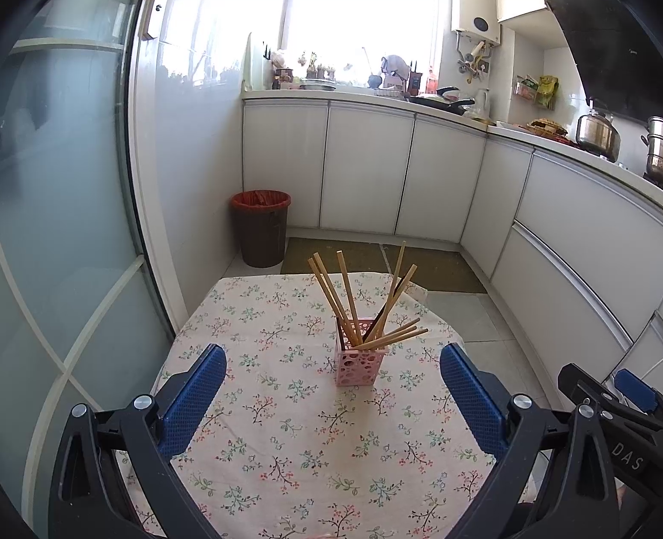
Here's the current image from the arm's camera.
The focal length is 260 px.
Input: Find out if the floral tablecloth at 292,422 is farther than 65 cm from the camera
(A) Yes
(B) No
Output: B
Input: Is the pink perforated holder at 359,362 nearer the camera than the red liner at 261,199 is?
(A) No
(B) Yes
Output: B
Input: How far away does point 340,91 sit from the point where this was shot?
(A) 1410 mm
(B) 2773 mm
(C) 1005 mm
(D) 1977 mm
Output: A
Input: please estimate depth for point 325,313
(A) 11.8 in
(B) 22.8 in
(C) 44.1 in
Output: B
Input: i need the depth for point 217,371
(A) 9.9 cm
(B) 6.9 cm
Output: A
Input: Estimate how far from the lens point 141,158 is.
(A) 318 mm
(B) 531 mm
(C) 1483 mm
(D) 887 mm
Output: A
